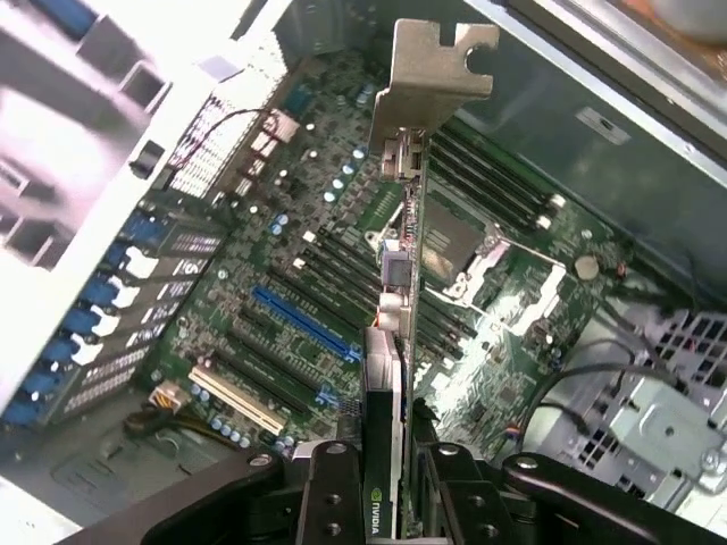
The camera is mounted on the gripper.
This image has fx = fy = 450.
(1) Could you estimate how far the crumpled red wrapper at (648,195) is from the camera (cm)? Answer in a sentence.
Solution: This image doesn't seem to have a crumpled red wrapper in it.
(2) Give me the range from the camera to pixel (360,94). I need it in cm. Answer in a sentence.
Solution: It's 35.6 cm away.
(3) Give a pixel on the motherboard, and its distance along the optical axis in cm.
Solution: (284,226), 36.2 cm
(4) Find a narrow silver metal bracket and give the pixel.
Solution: (433,78)
